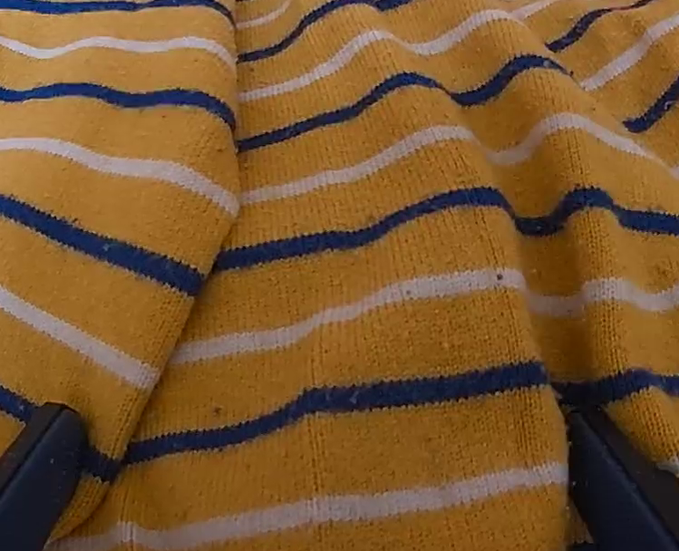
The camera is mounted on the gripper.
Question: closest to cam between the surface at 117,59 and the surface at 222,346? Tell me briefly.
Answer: That's the surface at 222,346.

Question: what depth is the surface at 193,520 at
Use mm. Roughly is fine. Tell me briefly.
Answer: Around 87 mm.

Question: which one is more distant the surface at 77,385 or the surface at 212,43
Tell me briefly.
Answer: Looks like the surface at 212,43.

